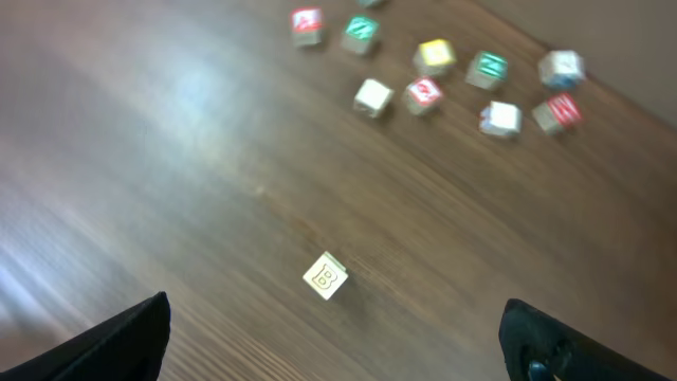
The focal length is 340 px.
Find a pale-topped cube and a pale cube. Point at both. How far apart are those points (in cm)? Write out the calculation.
Pale-topped cube: at (325, 276), depth ≈ 38.3 cm
Pale cube: at (501, 115), depth ≈ 40.6 cm
Difference in the image plane ≈ 27.9 cm
Depth difference = 40.6 - 38.3 = 2.3 cm
Total distance = sqrt(difference in the image plane^2 + depth difference^2) = sqrt(27.9^2 + 2.3^2) = 28.0 cm
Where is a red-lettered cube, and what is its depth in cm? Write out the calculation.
Location: (557, 116)
Edges: (549, 99), (564, 129)
Size in pixels = sqrt((564 - 549)^2 + (129 - 99)^2) = 34 px
Actual size ≈ 4.1 cm
Distance = focal length * actual size / size in pixels = 340 * 4.1 / 34 = 41.0 cm
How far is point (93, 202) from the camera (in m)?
0.400
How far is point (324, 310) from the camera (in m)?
0.391
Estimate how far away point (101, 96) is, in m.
0.419
